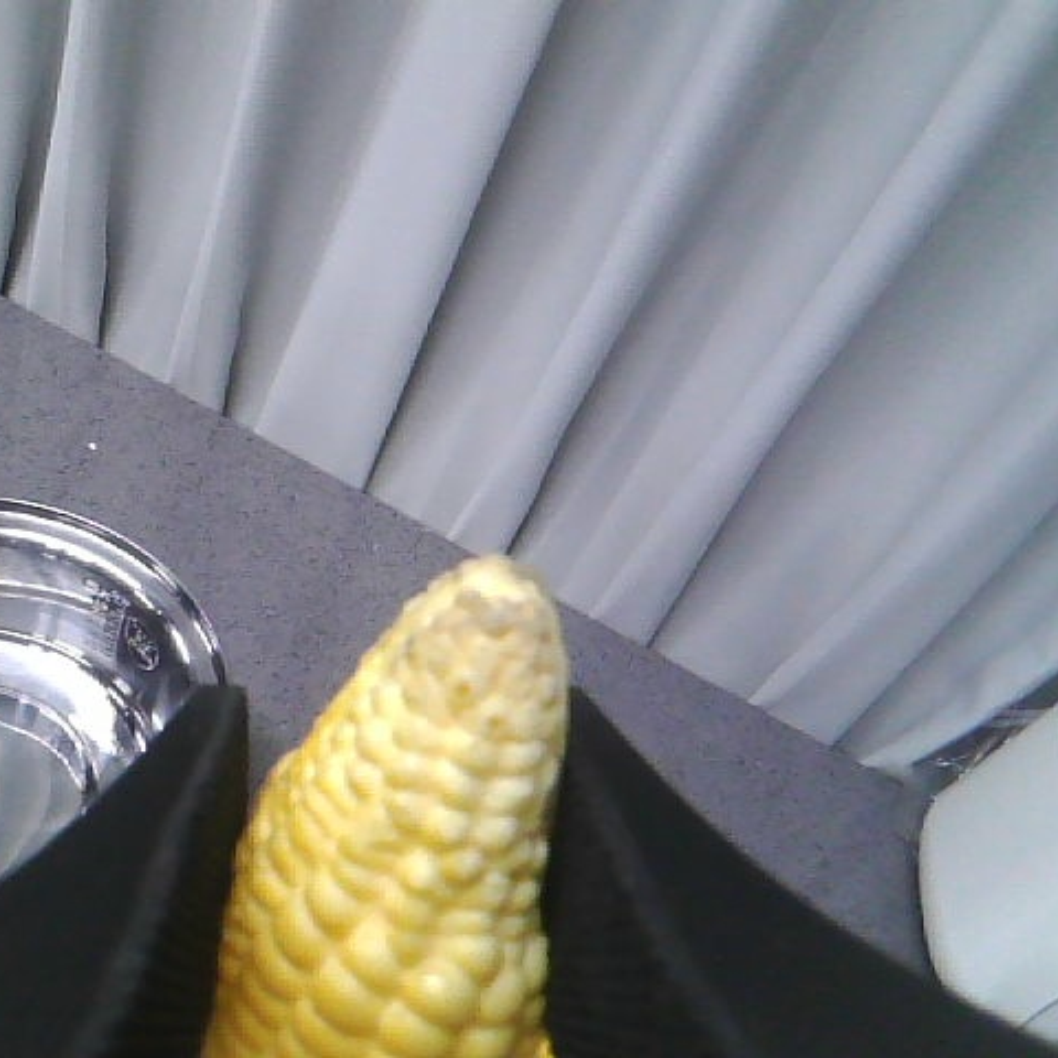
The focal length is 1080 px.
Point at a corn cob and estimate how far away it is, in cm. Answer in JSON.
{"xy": [384, 937], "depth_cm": 9.2}
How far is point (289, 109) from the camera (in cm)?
71.0
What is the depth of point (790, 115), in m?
0.622
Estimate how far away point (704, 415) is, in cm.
73.8
